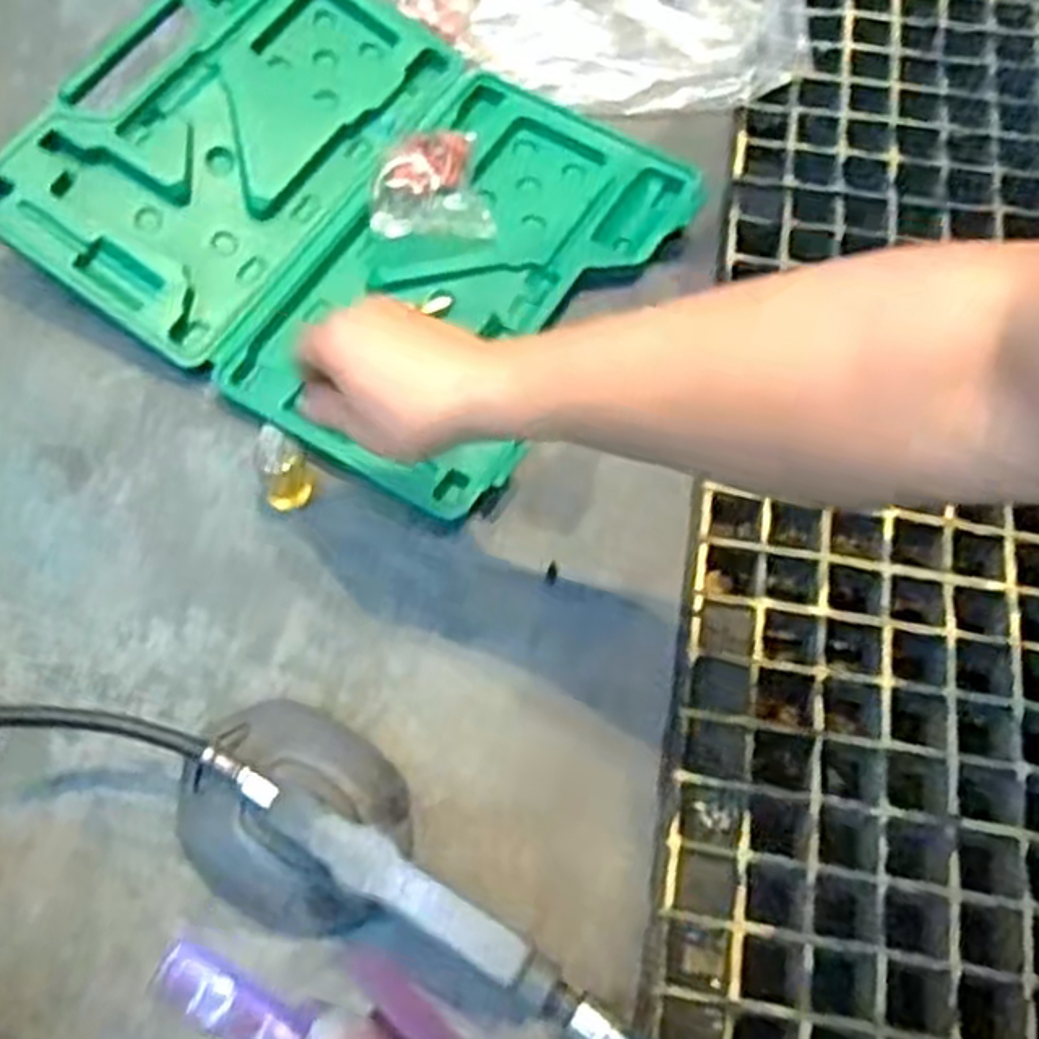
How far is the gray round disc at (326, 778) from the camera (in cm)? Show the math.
Opposite edges: (209, 724), (406, 851)
Actual size ≈ 12.7 cm
Size in pixels = √((406 − 209)² + (851 − 724)²) = 234 px
Focal length ≈ 1080 px
Depth = focal length × actual size / size in pixels = 1080 × 12.7 / 234 = 58.6 cm
